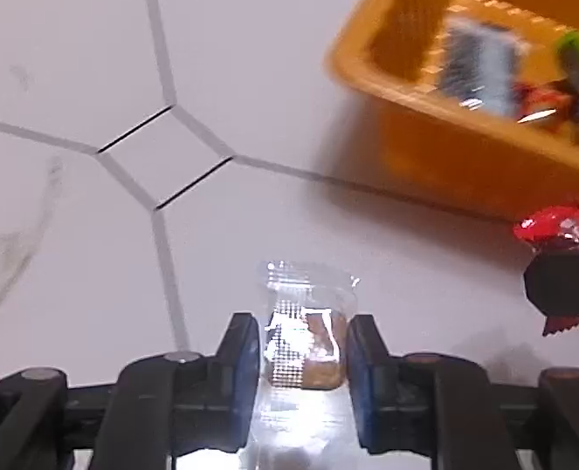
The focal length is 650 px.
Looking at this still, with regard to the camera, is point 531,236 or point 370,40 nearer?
point 531,236

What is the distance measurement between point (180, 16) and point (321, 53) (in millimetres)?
86

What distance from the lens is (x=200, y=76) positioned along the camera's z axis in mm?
330

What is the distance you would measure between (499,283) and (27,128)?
236 mm

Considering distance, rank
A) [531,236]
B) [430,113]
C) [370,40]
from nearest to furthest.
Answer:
1. [531,236]
2. [430,113]
3. [370,40]

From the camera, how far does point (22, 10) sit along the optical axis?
1.160 ft

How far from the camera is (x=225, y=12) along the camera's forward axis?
1.186 ft

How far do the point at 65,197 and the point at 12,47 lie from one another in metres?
0.118

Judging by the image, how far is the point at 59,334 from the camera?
247mm

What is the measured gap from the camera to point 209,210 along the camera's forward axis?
11.20 inches

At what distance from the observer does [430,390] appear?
0.101 meters

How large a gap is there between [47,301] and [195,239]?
6.8cm

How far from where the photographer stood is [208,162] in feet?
0.980

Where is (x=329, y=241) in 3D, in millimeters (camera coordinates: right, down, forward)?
(17, 3, 280)

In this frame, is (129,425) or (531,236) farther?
(531,236)

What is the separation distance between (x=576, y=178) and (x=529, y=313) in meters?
0.062

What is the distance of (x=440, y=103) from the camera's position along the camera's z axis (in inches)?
9.14

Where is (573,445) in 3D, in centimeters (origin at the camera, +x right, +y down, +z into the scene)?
(3.7, 2.9, 7.7)

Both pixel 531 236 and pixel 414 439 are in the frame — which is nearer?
pixel 414 439

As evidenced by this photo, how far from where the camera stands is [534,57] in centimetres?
35.4

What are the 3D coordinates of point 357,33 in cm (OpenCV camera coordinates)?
(2.7, -8.1, 25.3)

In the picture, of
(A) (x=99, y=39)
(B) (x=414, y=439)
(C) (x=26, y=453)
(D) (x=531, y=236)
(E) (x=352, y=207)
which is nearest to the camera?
(C) (x=26, y=453)

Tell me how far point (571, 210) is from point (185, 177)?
0.173 meters
